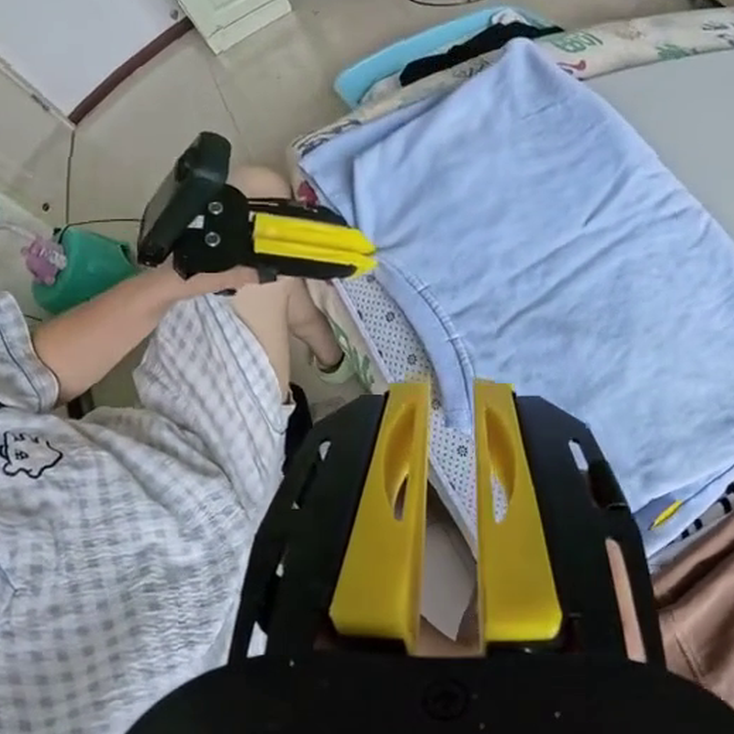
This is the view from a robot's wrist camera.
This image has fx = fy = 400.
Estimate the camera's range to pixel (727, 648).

22.0 cm

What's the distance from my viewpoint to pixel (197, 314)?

52.4 cm

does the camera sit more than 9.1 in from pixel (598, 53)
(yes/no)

yes

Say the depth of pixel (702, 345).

31.5 cm

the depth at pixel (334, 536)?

7.4 cm

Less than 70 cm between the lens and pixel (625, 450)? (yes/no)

yes

